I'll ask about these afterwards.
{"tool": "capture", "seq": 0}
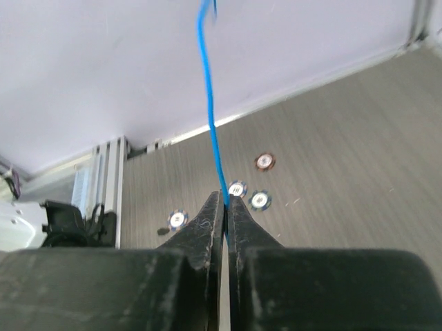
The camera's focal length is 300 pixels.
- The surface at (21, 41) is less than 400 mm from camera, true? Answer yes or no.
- no
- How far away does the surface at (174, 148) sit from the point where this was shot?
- 672 mm
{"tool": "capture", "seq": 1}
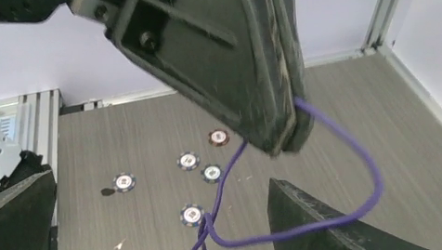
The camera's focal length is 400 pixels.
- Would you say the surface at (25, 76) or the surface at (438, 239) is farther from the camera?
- the surface at (25, 76)
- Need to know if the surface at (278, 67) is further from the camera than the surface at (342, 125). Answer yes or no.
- no
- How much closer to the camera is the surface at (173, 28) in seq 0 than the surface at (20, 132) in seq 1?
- 200 mm
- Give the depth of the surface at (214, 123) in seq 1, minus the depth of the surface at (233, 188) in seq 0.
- 235 mm
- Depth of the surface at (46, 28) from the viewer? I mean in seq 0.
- 538 mm
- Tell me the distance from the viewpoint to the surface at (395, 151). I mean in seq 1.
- 741 mm
